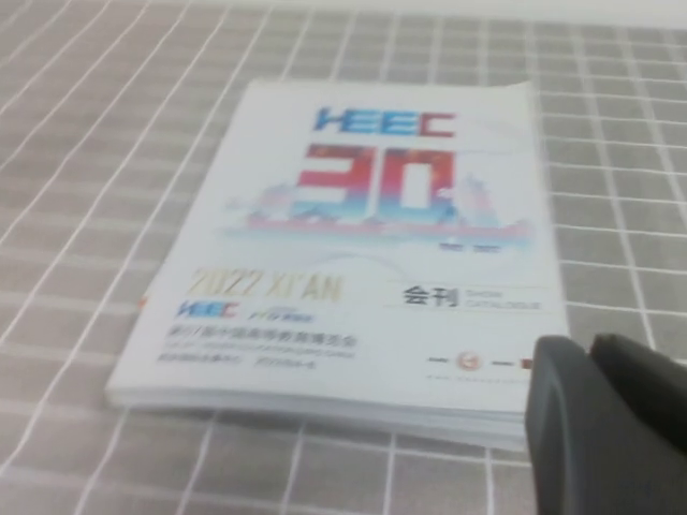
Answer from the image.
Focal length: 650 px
### Roughly how far is the spot at <413, 20> from the spot at <567, 180> in the actual scene?
0.323 metres.

### Roughly how far is the spot at <471, 175> from the spot at <403, 151> in the actual scene?
0.049 metres.

### Roughly how far is the spot at <233, 32> from the spot at <393, 34> in the actual scene?
0.176 metres.

### depth from camera for the spot at <567, 180>
0.510 metres.

### What is the depth value of the spot at <233, 32>?
0.719 metres.

### How much depth separates the spot at <462, 354> from the spot at <393, 34>?
0.407 metres.

### Which is closer: the spot at <403, 151>, the spot at <413, 20>?
The spot at <403, 151>.

